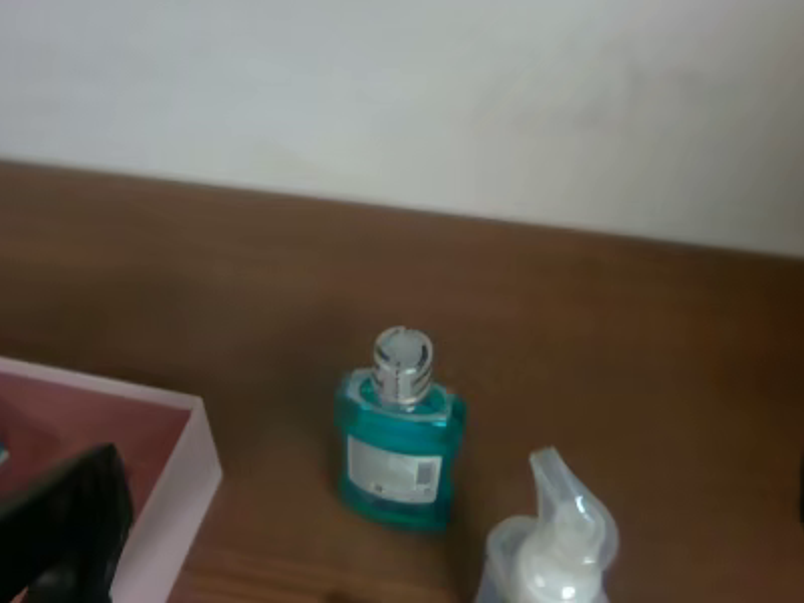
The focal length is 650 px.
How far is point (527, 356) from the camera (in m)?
0.574
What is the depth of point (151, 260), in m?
0.623
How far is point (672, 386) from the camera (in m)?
0.563
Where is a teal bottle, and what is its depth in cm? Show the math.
Position in the image: (398, 415)
Edges: (337, 418), (460, 436)
Size in the image = √((460 - 337)² + (436 - 418)²) = 124 px
Actual size ≈ 7.2 cm
Distance from the camera = focal length · actual size / size in the image = 650 · 7.2 / 124 = 37.7 cm
